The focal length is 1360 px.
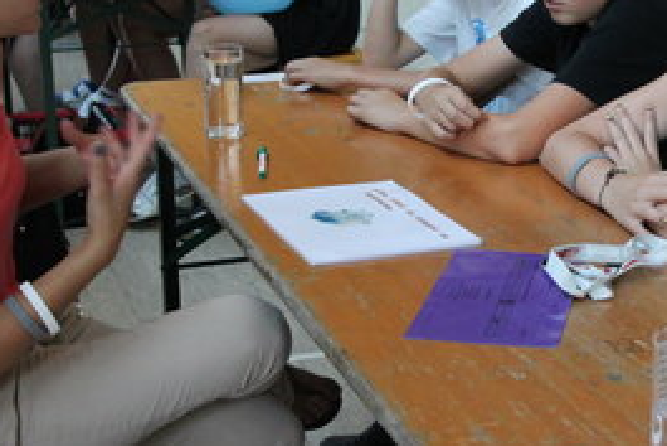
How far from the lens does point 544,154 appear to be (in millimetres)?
2094

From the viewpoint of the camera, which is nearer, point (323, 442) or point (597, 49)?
point (597, 49)

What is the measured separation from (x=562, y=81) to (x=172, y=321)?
0.85 metres

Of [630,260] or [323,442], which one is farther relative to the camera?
[323,442]

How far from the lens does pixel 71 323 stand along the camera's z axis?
2.05m

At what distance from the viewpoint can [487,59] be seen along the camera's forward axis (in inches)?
107

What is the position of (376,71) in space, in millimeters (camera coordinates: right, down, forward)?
(84, -296, 2669)

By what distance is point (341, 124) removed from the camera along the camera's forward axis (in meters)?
2.42

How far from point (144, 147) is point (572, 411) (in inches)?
30.4

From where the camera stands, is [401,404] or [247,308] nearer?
[401,404]

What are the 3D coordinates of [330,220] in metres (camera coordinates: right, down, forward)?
(0.00, 0.00, 1.86)

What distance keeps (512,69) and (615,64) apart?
43 centimetres

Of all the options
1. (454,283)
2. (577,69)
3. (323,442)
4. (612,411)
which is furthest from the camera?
(323,442)

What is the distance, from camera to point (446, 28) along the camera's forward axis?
3265 mm

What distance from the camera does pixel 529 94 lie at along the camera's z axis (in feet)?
9.12

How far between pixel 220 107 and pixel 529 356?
1.06 metres

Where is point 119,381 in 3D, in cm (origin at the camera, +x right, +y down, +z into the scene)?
(-26, 20, 173)

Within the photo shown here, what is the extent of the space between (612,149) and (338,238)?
53 cm

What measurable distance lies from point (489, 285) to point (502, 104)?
1305mm

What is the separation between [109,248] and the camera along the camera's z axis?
1.68m

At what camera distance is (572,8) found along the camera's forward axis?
8.06 ft

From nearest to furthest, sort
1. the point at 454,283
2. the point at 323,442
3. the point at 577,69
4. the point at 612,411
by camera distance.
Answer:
the point at 612,411 → the point at 454,283 → the point at 577,69 → the point at 323,442

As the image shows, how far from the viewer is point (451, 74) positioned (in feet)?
8.92
